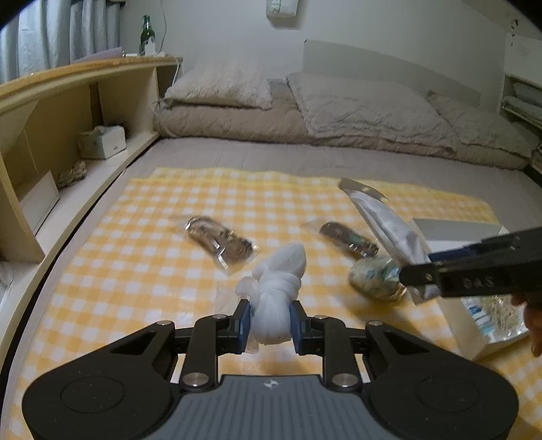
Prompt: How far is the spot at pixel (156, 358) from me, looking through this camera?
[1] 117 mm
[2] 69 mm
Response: 2

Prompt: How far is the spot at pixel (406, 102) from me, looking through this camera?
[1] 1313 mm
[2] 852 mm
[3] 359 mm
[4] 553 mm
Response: 2

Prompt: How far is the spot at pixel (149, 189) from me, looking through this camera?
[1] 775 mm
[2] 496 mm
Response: 2

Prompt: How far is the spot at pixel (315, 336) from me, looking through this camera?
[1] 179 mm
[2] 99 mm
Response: 2

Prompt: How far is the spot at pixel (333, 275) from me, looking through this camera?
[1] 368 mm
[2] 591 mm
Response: 1

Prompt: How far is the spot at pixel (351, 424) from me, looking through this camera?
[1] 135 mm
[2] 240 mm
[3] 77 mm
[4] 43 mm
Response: 4

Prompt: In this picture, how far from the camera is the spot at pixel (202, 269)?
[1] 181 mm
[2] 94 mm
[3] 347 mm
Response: 3

